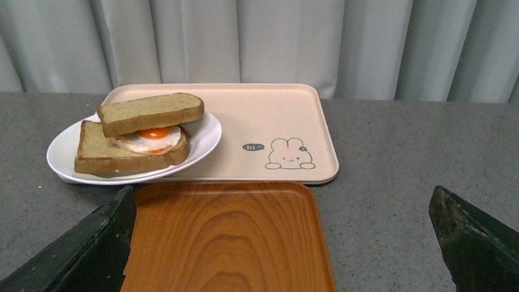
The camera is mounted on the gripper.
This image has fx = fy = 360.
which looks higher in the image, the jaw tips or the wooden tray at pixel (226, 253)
In the image, the jaw tips appear higher than the wooden tray at pixel (226, 253).
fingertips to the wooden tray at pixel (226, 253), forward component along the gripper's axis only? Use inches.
Close to 6.8 in.
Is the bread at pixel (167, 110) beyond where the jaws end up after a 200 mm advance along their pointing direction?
Yes
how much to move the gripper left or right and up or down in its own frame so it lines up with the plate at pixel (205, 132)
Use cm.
It's 7.0 cm to the left and 21.8 cm down.
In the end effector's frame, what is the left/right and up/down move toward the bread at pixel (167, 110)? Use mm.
The in-plane displacement from the gripper axis to the bread at pixel (167, 110) amounts to 113 mm to the left and 160 mm down.
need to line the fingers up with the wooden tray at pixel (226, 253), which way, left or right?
Left for the wooden tray at pixel (226, 253).
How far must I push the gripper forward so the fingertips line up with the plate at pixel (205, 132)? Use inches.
That'd be 14.5 in.
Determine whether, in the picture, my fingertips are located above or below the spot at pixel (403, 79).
The fingertips appear below the spot at pixel (403, 79) in the picture.
